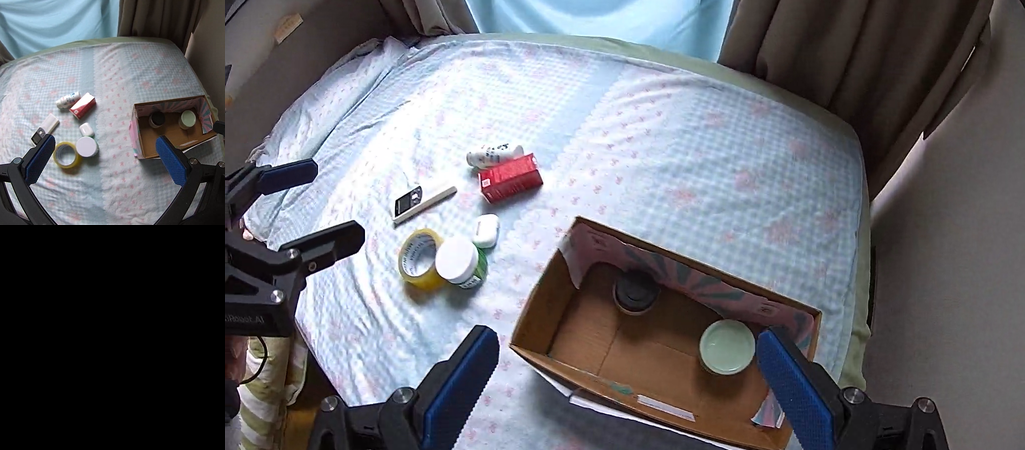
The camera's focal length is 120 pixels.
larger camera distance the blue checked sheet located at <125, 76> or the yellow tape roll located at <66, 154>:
the blue checked sheet
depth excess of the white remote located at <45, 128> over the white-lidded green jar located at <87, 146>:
2.2 in
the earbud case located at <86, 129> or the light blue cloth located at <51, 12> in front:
the earbud case
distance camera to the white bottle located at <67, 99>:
18.0 in
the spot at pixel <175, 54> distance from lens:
24.3 in
